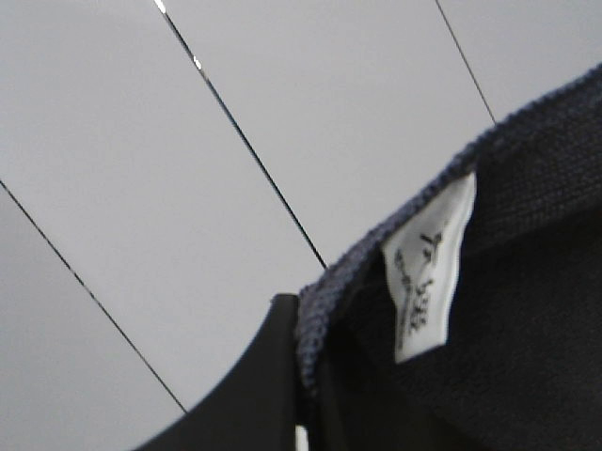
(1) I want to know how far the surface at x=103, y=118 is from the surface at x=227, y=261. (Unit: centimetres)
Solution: 32.1 cm
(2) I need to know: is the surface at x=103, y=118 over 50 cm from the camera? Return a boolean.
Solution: true
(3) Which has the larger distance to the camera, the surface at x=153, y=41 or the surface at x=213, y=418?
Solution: the surface at x=153, y=41
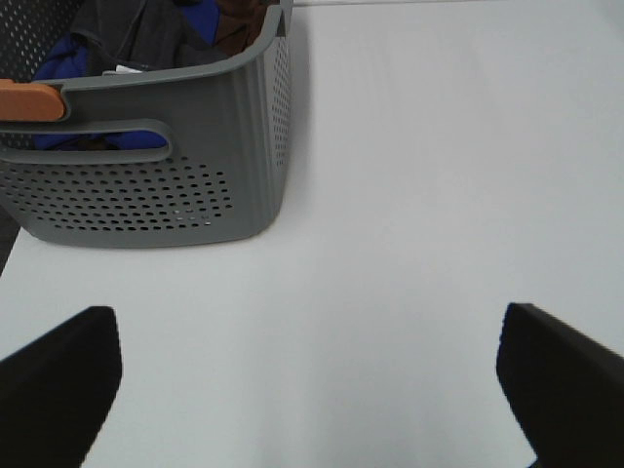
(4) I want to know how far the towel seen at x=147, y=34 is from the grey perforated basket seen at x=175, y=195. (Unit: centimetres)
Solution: 20.4 cm
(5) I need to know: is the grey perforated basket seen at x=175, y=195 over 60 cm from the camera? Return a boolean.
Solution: false
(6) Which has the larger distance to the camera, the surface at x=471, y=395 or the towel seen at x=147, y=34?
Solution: the towel seen at x=147, y=34
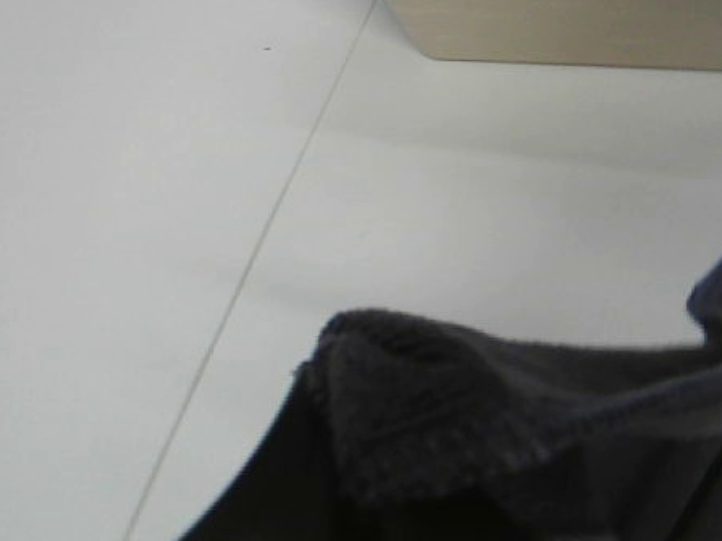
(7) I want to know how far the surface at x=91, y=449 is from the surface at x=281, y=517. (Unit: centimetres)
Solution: 63.3 cm
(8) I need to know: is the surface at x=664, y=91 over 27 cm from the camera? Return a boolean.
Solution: true
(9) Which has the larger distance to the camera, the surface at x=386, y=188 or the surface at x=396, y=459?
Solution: the surface at x=386, y=188
